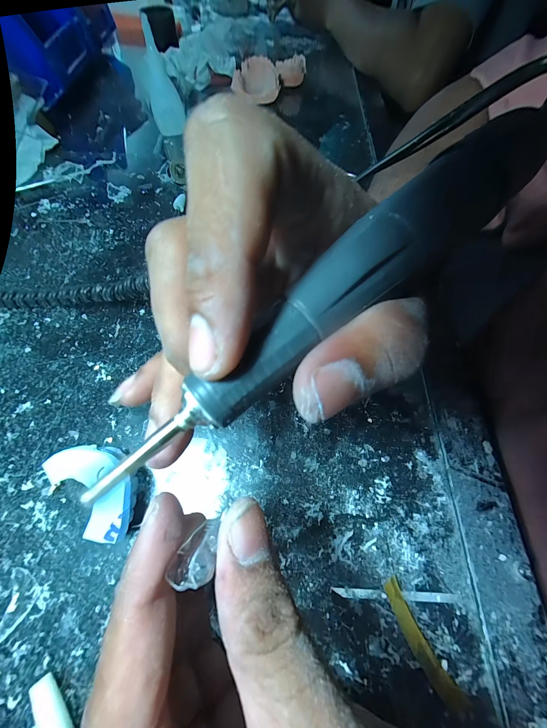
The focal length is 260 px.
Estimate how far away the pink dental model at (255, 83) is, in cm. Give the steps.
Edge pixels: (230, 86), (280, 86)
Real size: about 6.8 cm
Size in pixels = 280 - 230 = 50 px
Distance = focal length * real size / size in pixels = 260 * 6.8 / 50 = 35.4 cm
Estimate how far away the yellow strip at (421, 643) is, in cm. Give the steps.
Edge pixels: (384, 583), (464, 716)
Real size: about 7.2 cm
Size in pixels = sqrt((464 - 384)^2 + (716 - 583)^2) = 155 px
Distance = focal length * real size / size in pixels = 260 * 7.2 / 155 = 12.1 cm
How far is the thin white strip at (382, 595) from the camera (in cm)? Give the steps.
Edge pixels: (334, 593), (457, 599)
Real size: about 6.1 cm
Size in pixels = sqrt((457 - 334)^2 + (599 - 593)^2) = 123 px
Distance = focal length * real size / size in pixels = 260 * 6.1 / 123 = 12.9 cm
